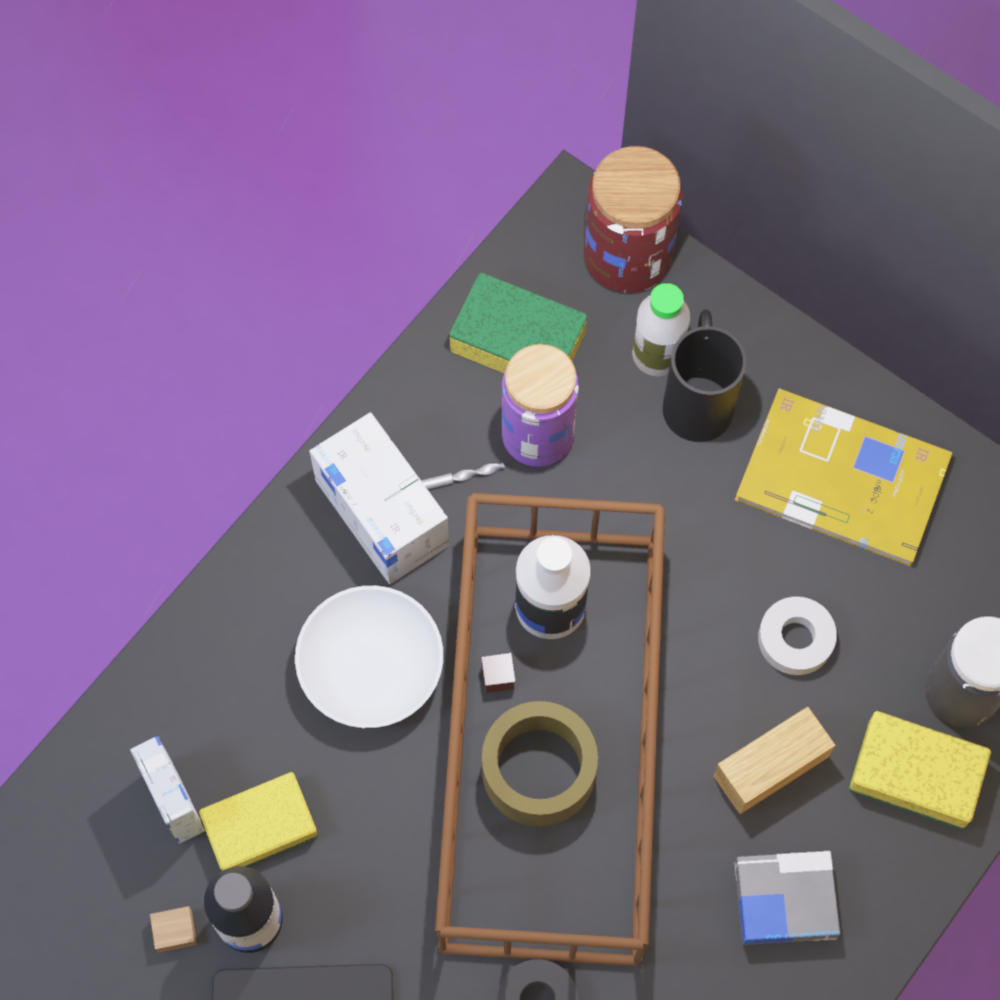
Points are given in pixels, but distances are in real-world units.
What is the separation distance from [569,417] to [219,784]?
0.463 m

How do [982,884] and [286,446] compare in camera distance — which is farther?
[286,446]

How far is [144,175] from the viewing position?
2.859 metres

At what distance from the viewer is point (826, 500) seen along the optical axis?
2030 millimetres

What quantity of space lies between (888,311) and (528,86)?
817 mm

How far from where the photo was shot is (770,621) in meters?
1.979

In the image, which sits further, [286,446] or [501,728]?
[286,446]

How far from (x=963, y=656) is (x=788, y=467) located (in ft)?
0.923

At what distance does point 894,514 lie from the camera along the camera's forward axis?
2.025 meters

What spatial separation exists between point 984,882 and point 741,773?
74.2 centimetres

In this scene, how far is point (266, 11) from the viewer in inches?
116.23

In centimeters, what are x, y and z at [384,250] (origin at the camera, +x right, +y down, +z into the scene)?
(-15.2, -32.9, 281.9)

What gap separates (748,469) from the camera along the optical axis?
2041mm

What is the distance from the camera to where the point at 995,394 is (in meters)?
2.270

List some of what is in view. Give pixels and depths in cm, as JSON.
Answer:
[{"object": "box", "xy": [167, 790], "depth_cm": 185.4}, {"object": "sponge", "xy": [920, 770], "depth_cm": 191.5}]

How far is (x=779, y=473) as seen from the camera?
204.0 cm

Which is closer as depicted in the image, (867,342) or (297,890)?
(297,890)

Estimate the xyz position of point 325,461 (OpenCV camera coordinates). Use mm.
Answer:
(-161, -35, 1973)
